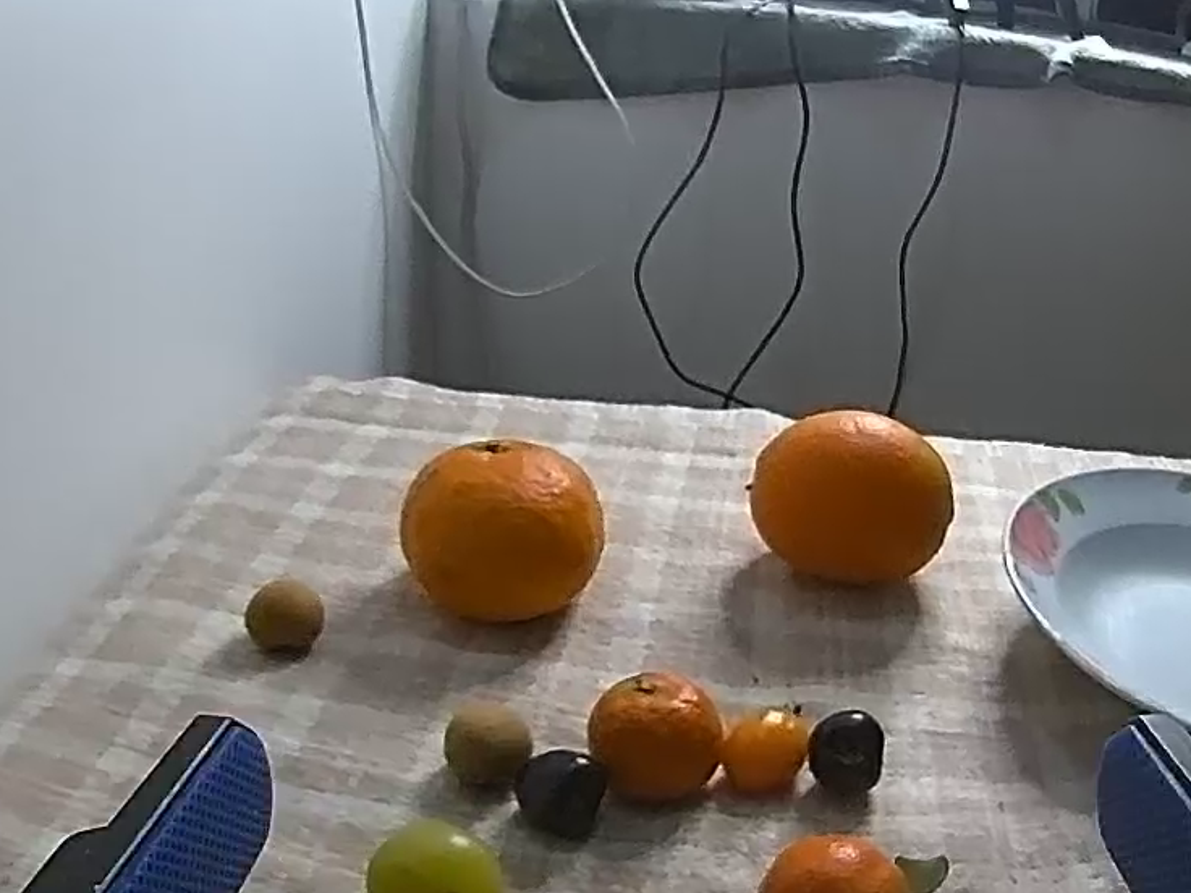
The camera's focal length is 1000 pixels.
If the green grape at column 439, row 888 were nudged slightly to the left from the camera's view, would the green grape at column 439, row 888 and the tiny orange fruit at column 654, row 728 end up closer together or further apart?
further apart
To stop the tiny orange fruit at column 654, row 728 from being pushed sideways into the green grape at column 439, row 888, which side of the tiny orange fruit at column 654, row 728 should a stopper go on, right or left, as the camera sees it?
left
